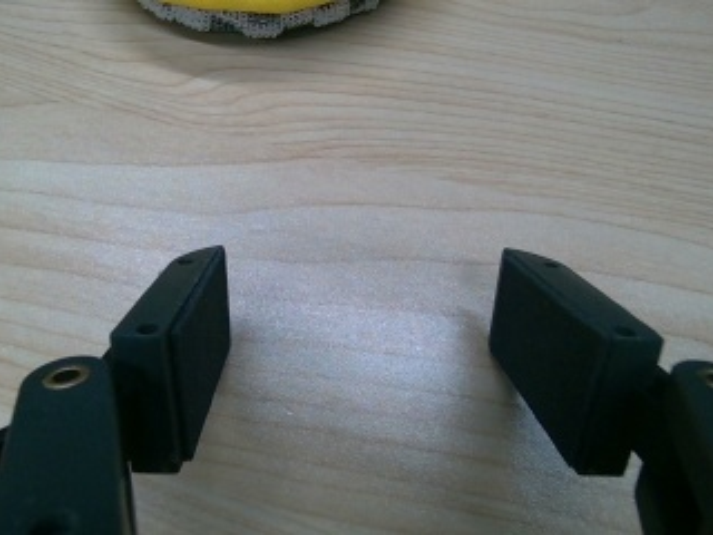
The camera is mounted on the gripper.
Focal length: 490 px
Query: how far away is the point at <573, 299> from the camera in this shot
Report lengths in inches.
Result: 3.0 inches.
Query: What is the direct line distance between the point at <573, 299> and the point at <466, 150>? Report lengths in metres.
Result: Best guess: 0.072 metres.
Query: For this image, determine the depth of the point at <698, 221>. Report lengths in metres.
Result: Maybe 0.131 metres.
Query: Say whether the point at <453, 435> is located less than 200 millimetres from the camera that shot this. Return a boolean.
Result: true
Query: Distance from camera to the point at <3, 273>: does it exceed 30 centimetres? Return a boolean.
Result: false
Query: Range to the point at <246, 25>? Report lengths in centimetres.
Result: I'd say 14.7 centimetres.
